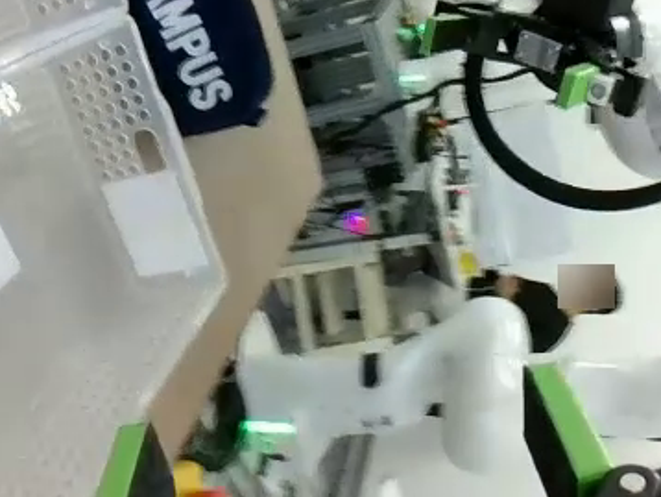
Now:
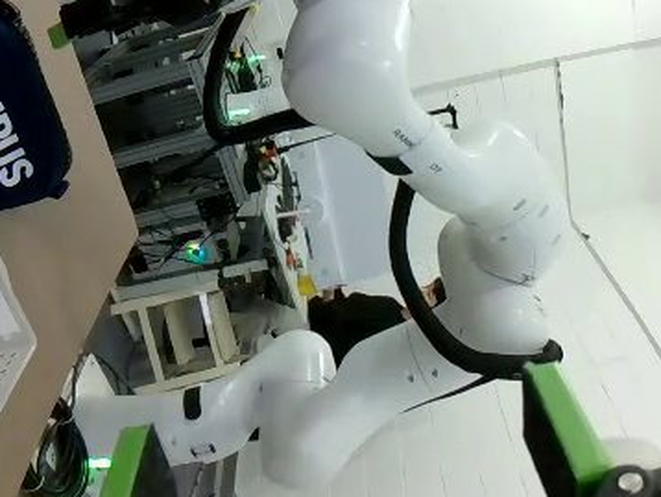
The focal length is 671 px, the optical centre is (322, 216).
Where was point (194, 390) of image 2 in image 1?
[372, 356]
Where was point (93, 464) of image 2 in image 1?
[251, 427]
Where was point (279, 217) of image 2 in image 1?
[447, 189]
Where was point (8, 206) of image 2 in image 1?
[197, 131]
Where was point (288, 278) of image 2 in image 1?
[450, 254]
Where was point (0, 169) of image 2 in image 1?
[193, 89]
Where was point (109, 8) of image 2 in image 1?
moved
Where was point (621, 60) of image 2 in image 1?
out of view
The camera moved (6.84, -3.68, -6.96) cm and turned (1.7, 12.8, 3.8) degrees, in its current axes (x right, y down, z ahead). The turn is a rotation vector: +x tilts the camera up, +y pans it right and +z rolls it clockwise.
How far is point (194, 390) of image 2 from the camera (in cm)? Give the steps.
Match in image 1: (372, 356)
Lens distortion: too large to triangulate
Estimated depth ≈ 92.3 cm
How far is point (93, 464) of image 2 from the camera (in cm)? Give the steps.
Match in image 1: (251, 427)
Lens distortion: too large to triangulate
Estimated depth ≈ 86.9 cm
